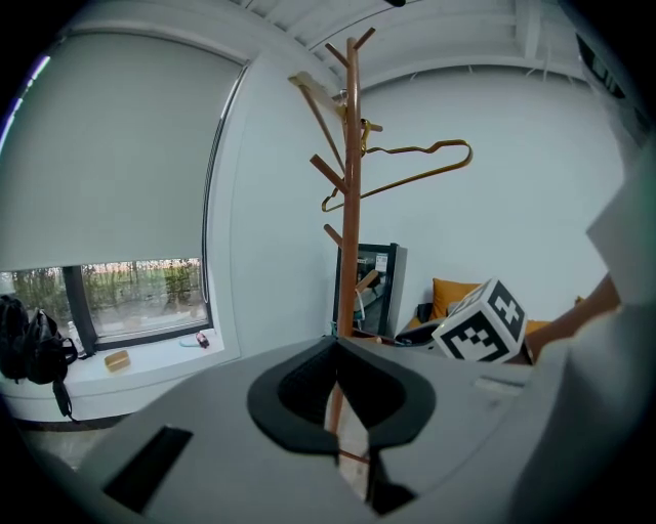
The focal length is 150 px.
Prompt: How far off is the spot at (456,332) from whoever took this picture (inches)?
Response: Looks like 5.4in.

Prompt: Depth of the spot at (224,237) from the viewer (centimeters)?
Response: The camera is 77.6cm from the spot at (224,237).

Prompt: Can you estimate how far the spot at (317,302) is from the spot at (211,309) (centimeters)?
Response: approx 87.4cm

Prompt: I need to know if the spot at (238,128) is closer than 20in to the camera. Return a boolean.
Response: False

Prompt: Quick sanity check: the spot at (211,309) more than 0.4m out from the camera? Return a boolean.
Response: True

